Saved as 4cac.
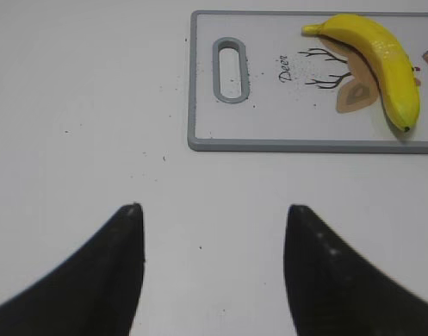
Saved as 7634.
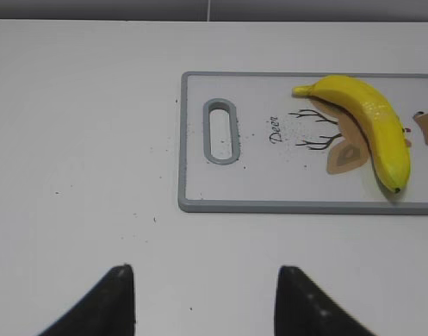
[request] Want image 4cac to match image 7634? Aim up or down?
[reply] up
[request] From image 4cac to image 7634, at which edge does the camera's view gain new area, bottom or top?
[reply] top
